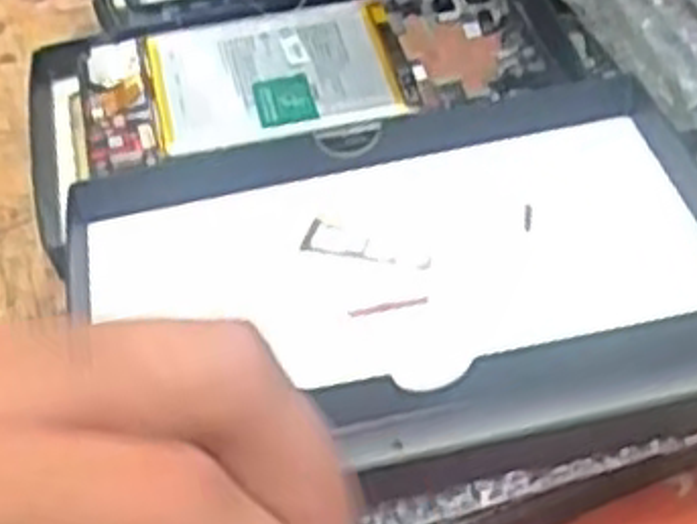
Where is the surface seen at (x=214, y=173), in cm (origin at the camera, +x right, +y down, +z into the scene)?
(-4.1, -2.7, 37.2)

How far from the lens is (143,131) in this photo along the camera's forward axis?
0.394 meters

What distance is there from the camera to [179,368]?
0.622ft

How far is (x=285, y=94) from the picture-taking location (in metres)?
0.399

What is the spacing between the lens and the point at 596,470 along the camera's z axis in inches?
12.07

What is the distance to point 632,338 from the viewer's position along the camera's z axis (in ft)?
0.971

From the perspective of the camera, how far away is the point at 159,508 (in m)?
0.176

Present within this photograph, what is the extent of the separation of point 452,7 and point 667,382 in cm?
17.8

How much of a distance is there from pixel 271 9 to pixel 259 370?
10.33 inches

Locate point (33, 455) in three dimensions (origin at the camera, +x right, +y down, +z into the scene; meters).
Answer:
(-0.047, 0.029, 0.180)

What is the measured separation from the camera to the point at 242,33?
0.424 m

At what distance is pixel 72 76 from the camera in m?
0.428

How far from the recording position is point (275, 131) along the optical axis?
0.384 m

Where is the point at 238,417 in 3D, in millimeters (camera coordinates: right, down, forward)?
(-17, 24, 190)
